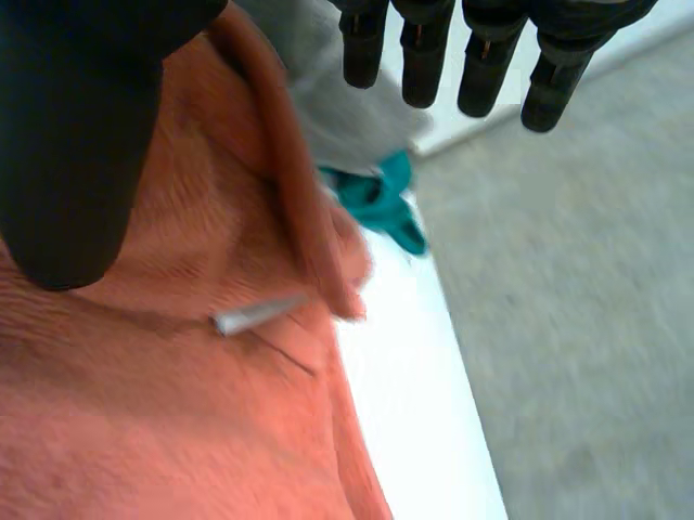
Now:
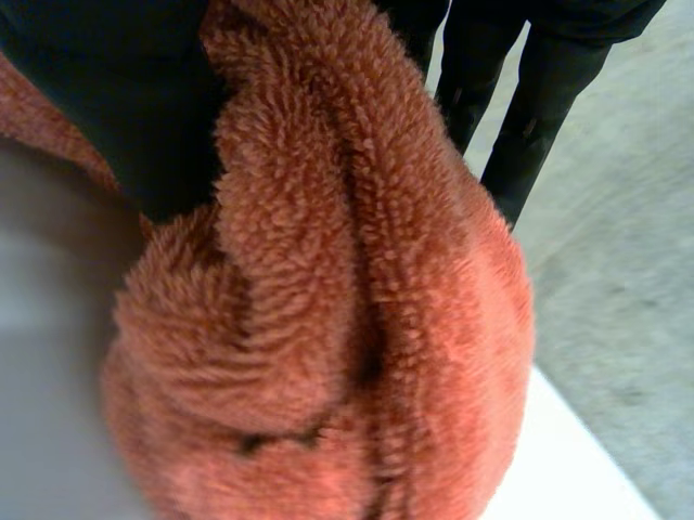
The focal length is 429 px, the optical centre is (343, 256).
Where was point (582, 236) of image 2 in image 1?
[629, 441]
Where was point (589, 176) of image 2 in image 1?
[661, 376]
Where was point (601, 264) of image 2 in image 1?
[641, 484]
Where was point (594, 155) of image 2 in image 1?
[676, 356]
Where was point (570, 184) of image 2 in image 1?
[636, 376]
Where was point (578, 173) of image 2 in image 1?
[649, 368]
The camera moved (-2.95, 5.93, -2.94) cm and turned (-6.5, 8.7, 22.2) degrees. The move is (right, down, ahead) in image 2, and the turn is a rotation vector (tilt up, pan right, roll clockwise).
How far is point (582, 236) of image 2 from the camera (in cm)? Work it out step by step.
In image 1: (629, 441)
Lens distortion: small
Corrected for the turn = (629, 441) rotated by (6.5, -8.7, -22.2) degrees = (571, 279)
Shift in y = 279 - 236 = 43 px
Pixels from centre = 279 - 256 = 23 px
Depth = (focal length * move down - pixels from centre * move ahead) / shift = (429 * 5.93 - 23 * (-2.94)) / 43 = (2543.97 - (-67.62)) / 43 = 2611.59 / 43 = 60.7 cm
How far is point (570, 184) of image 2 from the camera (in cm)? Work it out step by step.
In image 1: (636, 376)
Lens distortion: small
Corrected for the turn = (636, 376) rotated by (6.5, -8.7, -22.2) degrees = (559, 223)
Shift in y = 223 - 184 = 39 px
Pixels from centre = 223 - 256 = -33 px
Depth = (focal length * move down - pixels from centre * move ahead) / shift = (429 * 5.93 - (-33) * (-2.94)) / 39 = (2543.97 - 97.02) / 39 = 2446.95 / 39 = 62.7 cm
